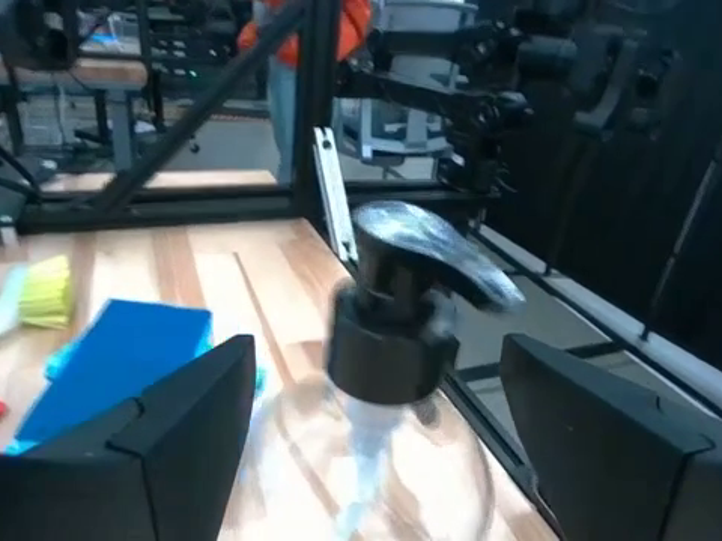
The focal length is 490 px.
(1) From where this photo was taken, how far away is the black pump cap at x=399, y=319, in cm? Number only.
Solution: 10.6
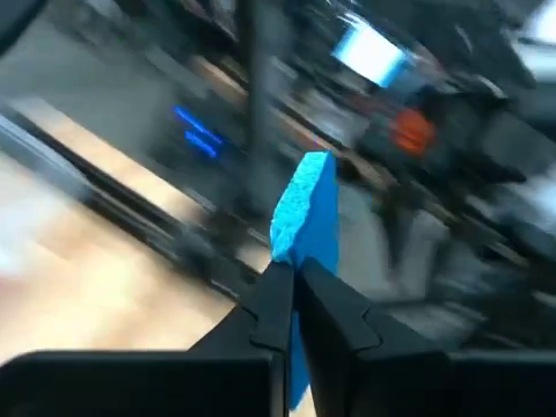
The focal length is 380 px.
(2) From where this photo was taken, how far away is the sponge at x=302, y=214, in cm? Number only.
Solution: 10.9
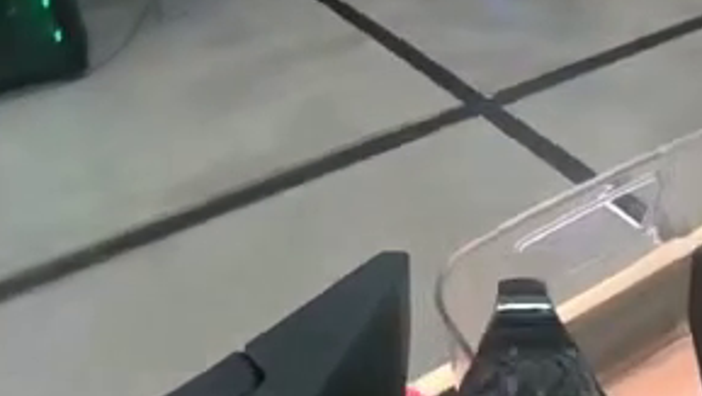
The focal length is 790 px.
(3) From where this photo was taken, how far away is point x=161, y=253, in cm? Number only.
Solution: 181.2
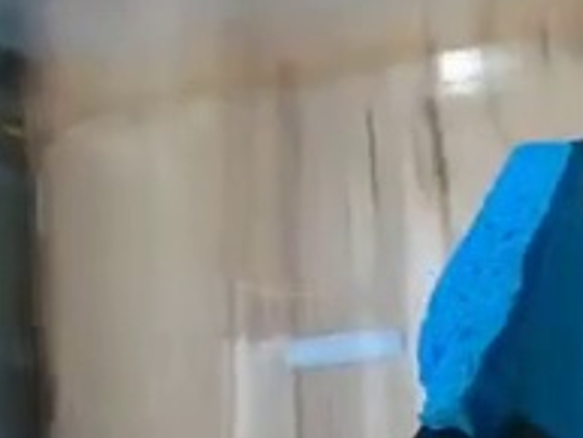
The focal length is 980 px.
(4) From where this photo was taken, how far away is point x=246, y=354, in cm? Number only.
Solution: 31.5
